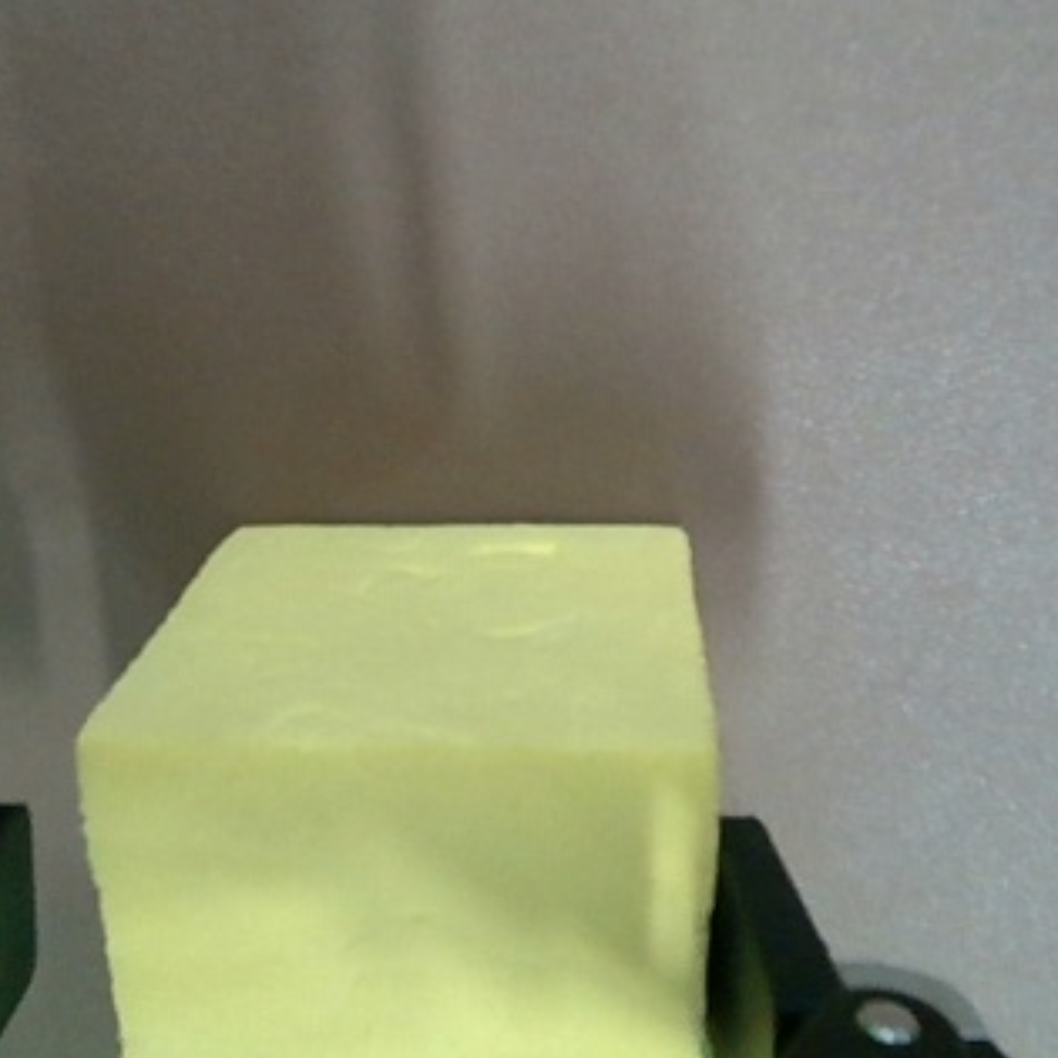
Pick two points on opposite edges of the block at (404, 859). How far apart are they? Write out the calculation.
Real size ≈ 6.0 cm
Edges: (92, 859), (713, 859)
Size in pixels = 713 - 92 = 621 px
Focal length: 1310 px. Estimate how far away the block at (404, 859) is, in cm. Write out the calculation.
Depth = focal length × real size / size in pixels = 1310 × 6.0 / 621 = 12.7 cm
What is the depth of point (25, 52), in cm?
16.5
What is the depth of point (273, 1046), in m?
0.130
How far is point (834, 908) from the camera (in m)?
0.189
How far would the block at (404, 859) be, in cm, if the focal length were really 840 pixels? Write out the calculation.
Depth = focal length × real size / size in pixels = 840 × 6.0 / 621 = 8.1 cm
